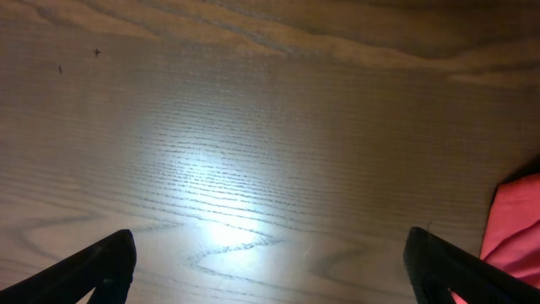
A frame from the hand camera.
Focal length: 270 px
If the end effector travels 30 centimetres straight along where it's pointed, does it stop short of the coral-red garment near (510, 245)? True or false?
False.

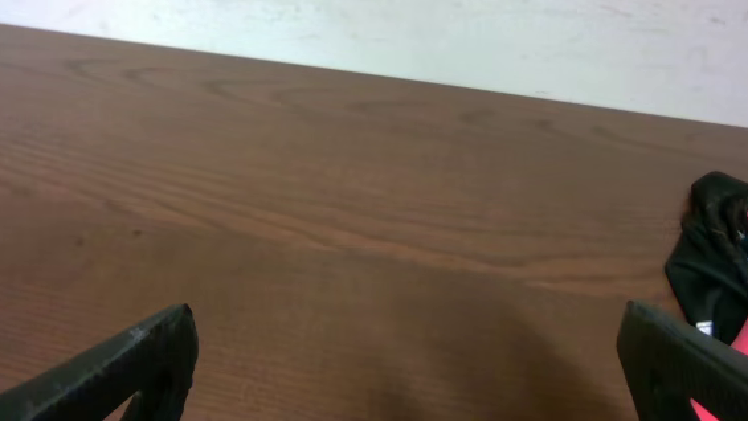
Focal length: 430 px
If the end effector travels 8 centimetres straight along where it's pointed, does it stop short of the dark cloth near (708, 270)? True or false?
True.

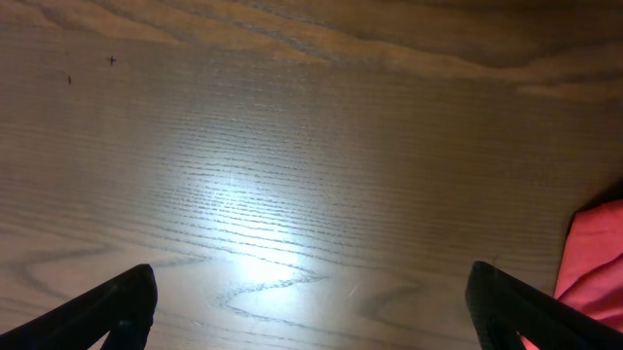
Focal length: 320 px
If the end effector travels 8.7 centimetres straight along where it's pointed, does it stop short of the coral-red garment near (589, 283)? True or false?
True.

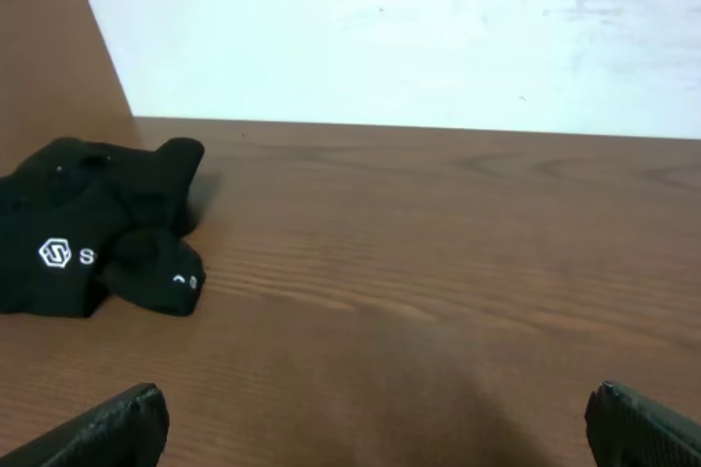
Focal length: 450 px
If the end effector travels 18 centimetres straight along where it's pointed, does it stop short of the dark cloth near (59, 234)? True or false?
True.

